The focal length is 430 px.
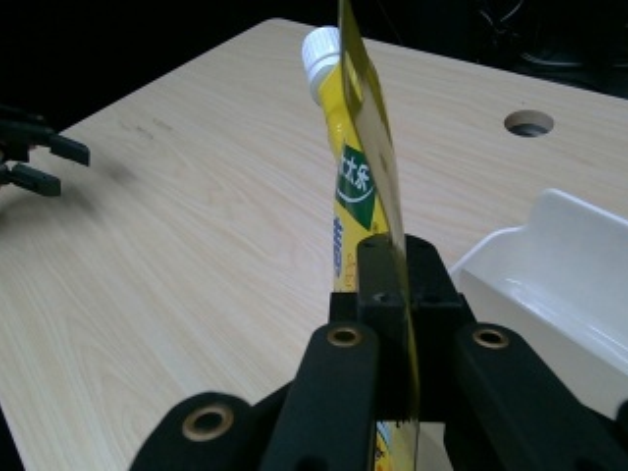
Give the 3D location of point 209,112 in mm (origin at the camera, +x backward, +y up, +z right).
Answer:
(-600, 169, -143)

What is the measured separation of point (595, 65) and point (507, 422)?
185.0 cm

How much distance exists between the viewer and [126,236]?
46.1cm

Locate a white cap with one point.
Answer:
[320, 48]

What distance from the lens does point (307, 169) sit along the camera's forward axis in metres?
0.46

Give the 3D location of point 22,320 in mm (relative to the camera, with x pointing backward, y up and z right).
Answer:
(-413, -79, -267)

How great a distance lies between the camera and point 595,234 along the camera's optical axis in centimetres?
23.3

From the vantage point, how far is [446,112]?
0.47 metres

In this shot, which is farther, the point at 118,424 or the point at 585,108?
the point at 585,108

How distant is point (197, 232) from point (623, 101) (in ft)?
1.51

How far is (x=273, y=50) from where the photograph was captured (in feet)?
2.27

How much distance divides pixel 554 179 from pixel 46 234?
20.97 inches

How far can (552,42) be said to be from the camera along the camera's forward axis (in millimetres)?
1619

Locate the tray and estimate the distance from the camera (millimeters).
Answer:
(623, 285), 237 millimeters

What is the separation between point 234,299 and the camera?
14.54 inches

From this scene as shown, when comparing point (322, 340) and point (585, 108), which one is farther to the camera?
point (585, 108)

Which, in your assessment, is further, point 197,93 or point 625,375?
point 197,93

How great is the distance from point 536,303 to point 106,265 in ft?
1.28

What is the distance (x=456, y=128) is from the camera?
0.45m
